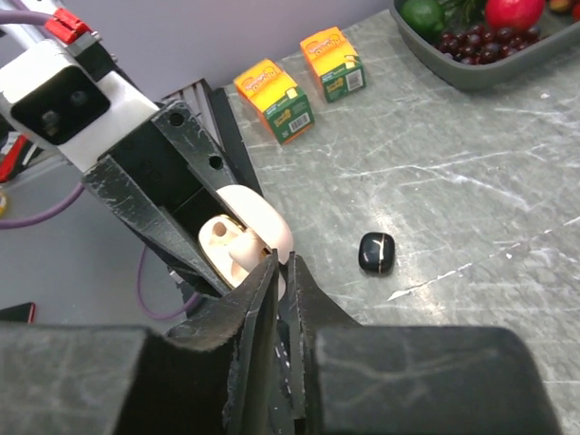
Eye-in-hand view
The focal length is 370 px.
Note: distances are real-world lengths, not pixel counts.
Q1. Could you work out the distance between point 578,51 and point 13,148? Answer in a sentence.
A1. They're about 1061 millimeters apart.

Q2. Tell me the distance from the viewpoint to point 159,73. Answer in a sentence.
A2. Point 159,73 sits about 717 millimeters away.

Q3. Is point 82,114 out past 300 millimeters from the camera?
A3. No

Q4. I'd like the distance from the camera to point 14,137. Answer in a sentence.
A4. The depth is 832 millimeters.

Q5. From the camera, how far is point 423,168? Tell me briefly.
A5. Around 528 millimeters.

Q6. Okay, point 13,148 versus point 466,104: which one's closer to the camera? Answer in a sentence.
A6. The closer one is point 466,104.

Q7. Depth of point 578,51 from the viewer? Tell me briefly.
A7. Around 543 millimeters.

